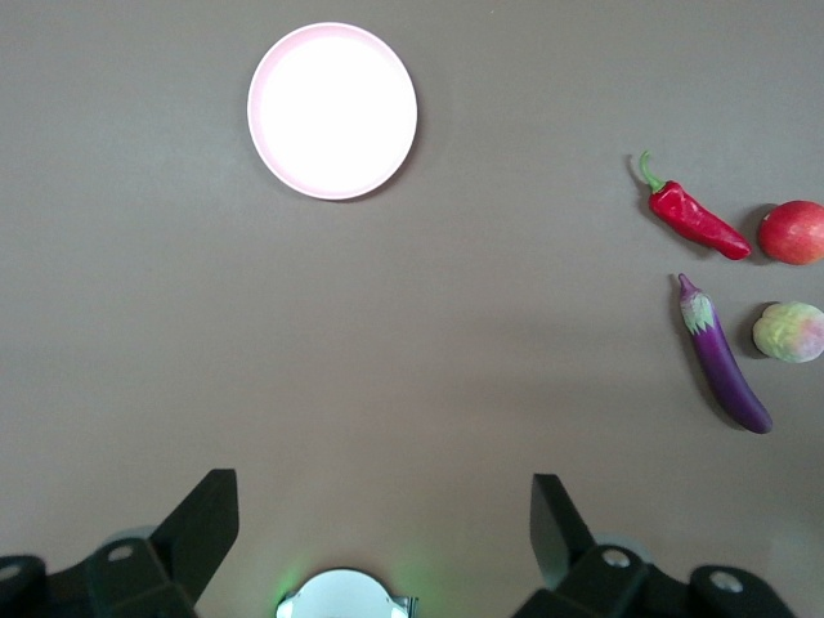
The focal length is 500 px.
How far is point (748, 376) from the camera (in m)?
0.69
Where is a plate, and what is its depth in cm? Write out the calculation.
Pixel: (332, 106)
Edge pixels: (247, 110), (416, 110)
Size in the image = 416 - 247 = 169 px
Actual size ~ 19.8 cm
Distance = focal length * actual size / size in the image = 500 * 19.8 / 169 = 58.6 cm
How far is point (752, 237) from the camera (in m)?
0.65
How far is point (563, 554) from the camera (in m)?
0.12
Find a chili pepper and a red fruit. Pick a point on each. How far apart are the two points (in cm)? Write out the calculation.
Chili pepper: pixel (674, 205), depth ~ 61.0 cm
Red fruit: pixel (791, 232), depth ~ 60.0 cm
Difference in the image plane ~ 14.2 cm
Depth difference = 61.0 - 60.0 = 1.0 cm
Distance = sqrt(difference in the image plane**2 + depth difference**2) = sqrt(14.2**2 + 1.0**2) = 14.2 cm
